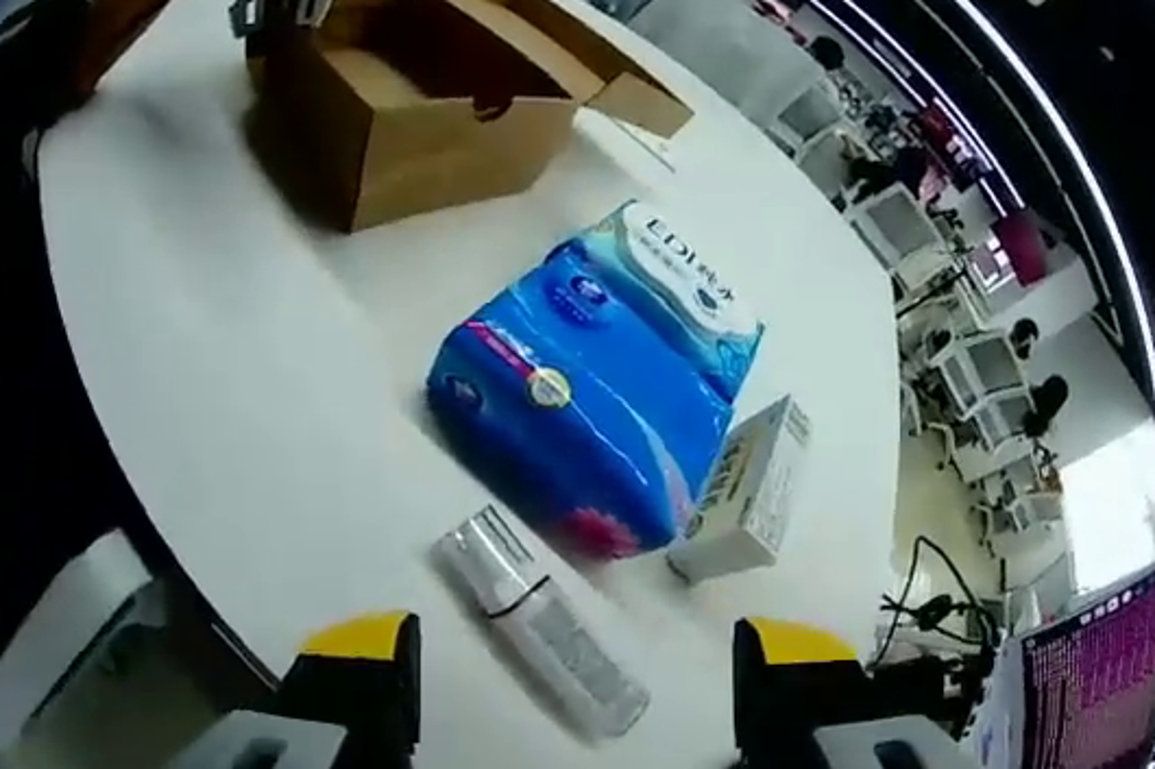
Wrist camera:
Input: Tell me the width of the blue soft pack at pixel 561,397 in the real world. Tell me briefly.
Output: Around 0.131 m across.
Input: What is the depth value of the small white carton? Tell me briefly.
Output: Estimated at 0.210 m.
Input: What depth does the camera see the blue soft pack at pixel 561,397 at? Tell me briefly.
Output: I'd say 0.193 m.
